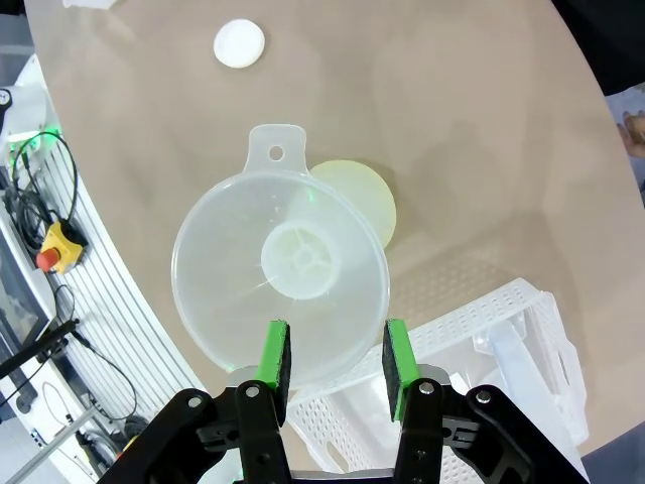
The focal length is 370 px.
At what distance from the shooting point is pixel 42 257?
1.760ft

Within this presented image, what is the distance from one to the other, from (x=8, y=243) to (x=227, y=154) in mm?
683

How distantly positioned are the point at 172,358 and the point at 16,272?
456mm

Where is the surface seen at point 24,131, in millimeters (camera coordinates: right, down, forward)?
(-600, -233, 526)

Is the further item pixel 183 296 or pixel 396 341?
pixel 183 296

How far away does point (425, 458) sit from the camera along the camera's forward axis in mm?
73

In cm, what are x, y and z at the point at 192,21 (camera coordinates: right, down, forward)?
(-14.8, -25.5, 33.8)

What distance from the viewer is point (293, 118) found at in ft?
1.142

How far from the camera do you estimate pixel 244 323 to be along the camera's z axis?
7.29 inches

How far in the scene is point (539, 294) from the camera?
27.4 cm

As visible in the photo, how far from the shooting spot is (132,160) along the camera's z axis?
15.71 inches

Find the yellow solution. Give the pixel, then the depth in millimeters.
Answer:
(369, 196), 345 millimeters

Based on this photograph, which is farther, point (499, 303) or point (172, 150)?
point (172, 150)

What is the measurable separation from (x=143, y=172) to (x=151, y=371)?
1.535 feet

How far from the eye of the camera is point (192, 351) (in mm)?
453

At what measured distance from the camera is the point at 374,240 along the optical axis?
0.150 meters

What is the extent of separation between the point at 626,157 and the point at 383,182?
0.894 ft

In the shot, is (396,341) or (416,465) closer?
(416,465)
